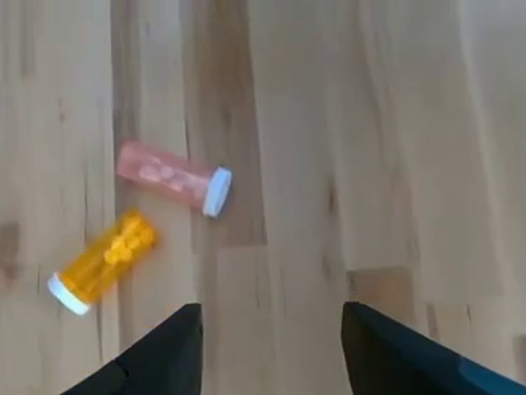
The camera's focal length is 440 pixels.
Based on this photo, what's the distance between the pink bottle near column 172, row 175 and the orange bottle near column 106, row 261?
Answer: approx 6.1 cm
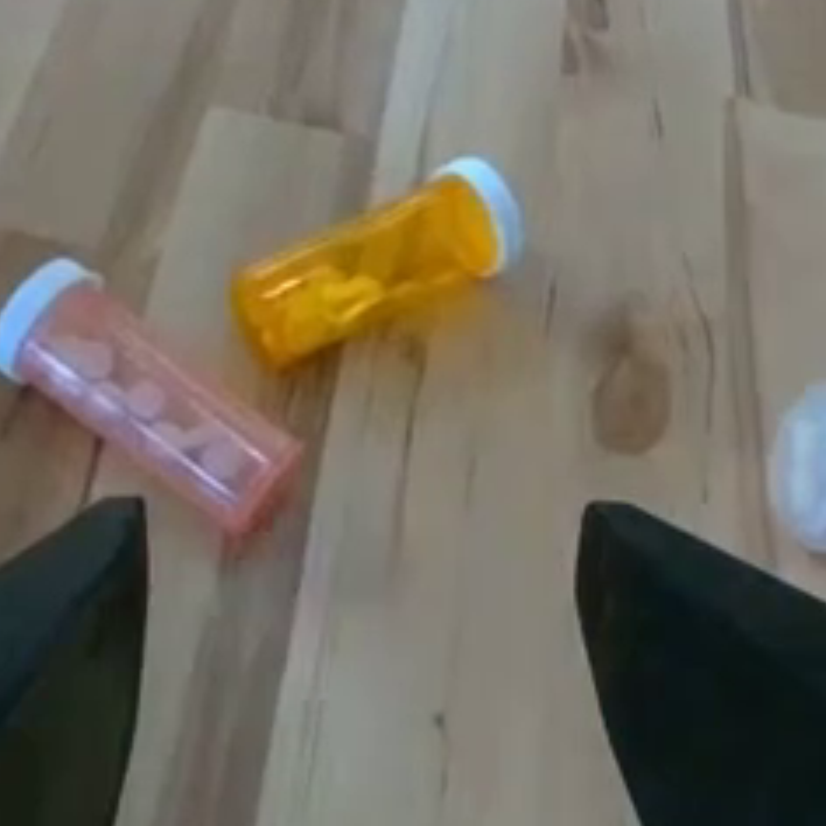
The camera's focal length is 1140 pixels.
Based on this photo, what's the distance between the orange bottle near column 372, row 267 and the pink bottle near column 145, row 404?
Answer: approx 6.1 cm
